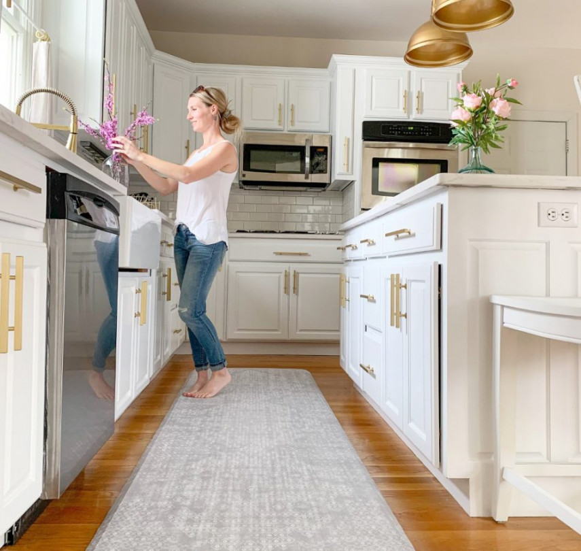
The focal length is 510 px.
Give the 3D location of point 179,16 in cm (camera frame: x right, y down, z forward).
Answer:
(-91, -211, 420)

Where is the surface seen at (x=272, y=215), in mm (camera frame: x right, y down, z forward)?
(-161, -529, 4523)

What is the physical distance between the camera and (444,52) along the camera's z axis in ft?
7.48

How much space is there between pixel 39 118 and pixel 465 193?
1654mm

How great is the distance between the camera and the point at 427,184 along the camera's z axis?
1474 millimetres

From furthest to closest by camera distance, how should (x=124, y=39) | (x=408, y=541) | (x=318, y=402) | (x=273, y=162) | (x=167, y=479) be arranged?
(x=273, y=162)
(x=124, y=39)
(x=318, y=402)
(x=167, y=479)
(x=408, y=541)

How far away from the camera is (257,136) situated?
13.5 ft

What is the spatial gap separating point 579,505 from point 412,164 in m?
3.14

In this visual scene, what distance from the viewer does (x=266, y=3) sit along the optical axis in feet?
13.0

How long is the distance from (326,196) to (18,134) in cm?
371

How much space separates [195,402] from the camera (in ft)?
7.98

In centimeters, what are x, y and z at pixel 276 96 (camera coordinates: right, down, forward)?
(-11, -146, 420)

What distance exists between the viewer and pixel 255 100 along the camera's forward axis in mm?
4188

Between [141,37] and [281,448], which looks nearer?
[281,448]

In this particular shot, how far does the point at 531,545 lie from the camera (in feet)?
3.88

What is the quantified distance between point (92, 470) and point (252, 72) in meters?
3.44

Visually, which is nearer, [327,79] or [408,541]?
[408,541]

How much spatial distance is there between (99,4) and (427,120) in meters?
2.55

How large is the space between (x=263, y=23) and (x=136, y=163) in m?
2.73

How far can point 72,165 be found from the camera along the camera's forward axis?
4.28ft

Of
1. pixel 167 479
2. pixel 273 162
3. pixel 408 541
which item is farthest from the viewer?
pixel 273 162

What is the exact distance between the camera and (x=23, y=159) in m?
1.03
